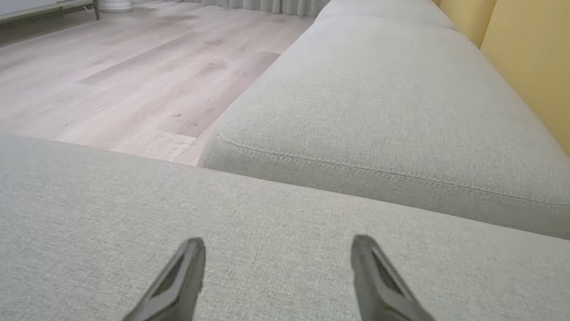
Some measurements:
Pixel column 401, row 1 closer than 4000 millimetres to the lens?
Yep
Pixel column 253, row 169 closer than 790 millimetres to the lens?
Yep
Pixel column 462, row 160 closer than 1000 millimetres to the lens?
Yep
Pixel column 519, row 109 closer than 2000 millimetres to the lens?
Yep
